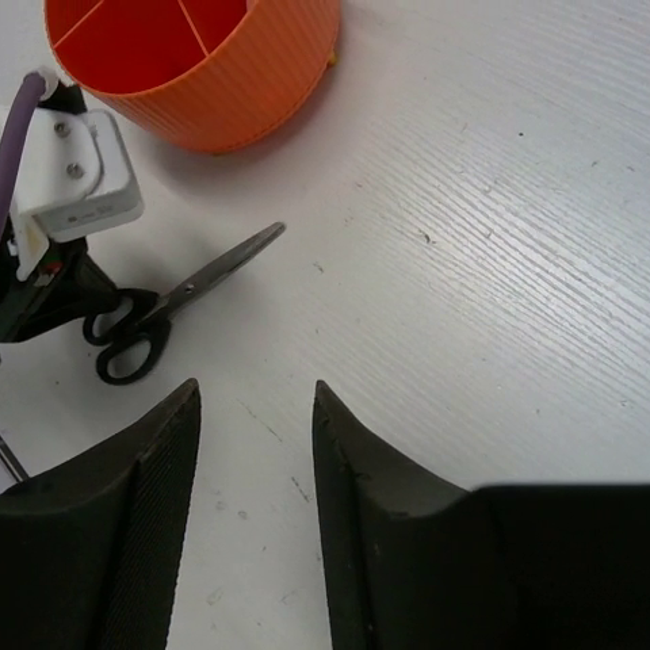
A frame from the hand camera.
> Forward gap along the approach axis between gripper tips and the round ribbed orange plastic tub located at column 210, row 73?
16.2 cm
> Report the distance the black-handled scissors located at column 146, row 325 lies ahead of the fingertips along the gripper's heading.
14.0 cm
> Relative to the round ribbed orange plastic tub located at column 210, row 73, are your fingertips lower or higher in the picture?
Lower
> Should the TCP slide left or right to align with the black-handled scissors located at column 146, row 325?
Left
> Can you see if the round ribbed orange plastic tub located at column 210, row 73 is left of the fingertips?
Yes
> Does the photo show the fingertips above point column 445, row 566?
Yes
